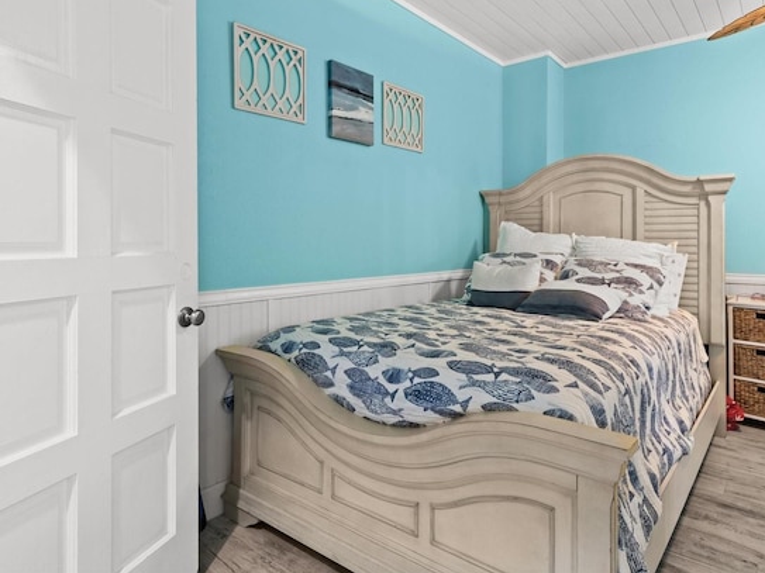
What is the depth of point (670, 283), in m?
2.852
